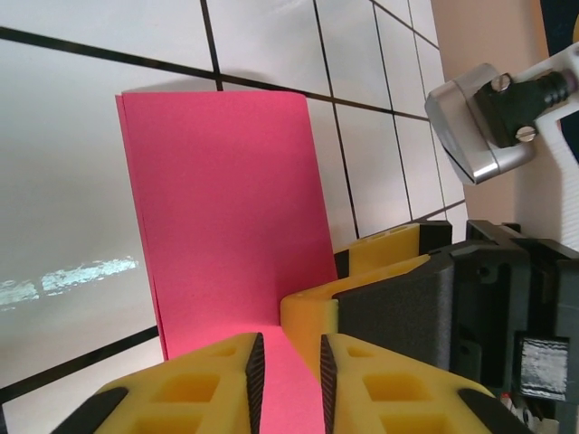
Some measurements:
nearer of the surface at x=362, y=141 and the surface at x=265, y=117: The surface at x=265, y=117
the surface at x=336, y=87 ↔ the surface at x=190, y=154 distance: 14.6 cm
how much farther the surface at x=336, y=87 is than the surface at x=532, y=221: 10.9 cm
